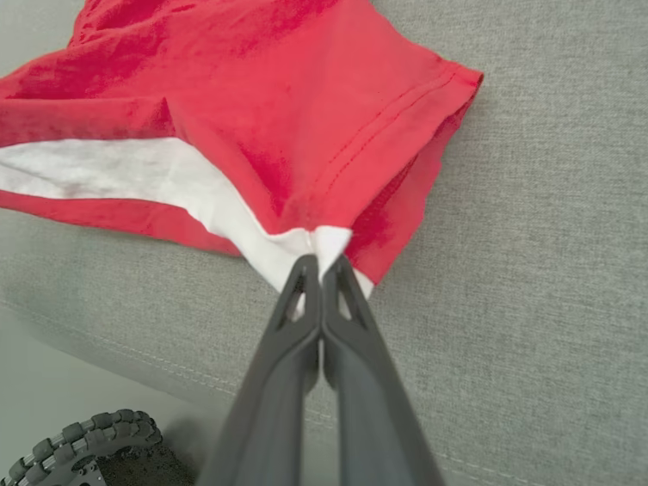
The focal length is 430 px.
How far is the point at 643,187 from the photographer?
0.17 meters

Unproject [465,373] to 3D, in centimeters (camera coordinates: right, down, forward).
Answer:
(5.8, 5.3, 17.9)

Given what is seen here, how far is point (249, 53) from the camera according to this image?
0.793 ft

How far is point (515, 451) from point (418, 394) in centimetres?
4.1

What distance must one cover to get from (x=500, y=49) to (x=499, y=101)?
0.096 feet

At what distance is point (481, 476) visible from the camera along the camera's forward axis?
0.565ft

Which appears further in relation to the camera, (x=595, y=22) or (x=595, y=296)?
(x=595, y=22)

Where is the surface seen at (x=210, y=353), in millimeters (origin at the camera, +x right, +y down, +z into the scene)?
(-61, 59, 226)

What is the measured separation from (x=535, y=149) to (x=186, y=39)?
7.97 inches

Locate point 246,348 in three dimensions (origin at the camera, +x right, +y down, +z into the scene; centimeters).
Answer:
(-4.0, 5.4, 21.9)

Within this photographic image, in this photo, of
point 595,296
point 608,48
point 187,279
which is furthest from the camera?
point 187,279

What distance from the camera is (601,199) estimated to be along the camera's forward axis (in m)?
0.17

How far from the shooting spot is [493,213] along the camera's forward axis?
18.6 cm

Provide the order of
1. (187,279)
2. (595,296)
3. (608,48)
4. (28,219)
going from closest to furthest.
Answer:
1. (595,296)
2. (608,48)
3. (187,279)
4. (28,219)

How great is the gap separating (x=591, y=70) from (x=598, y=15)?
2.9cm

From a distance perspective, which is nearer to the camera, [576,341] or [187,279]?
[576,341]

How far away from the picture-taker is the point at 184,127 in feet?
0.66

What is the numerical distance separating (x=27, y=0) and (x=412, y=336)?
553 mm

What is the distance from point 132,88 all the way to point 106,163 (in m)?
0.06

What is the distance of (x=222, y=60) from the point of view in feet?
0.81

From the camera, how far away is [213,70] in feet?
0.81

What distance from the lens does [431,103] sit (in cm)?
17.1
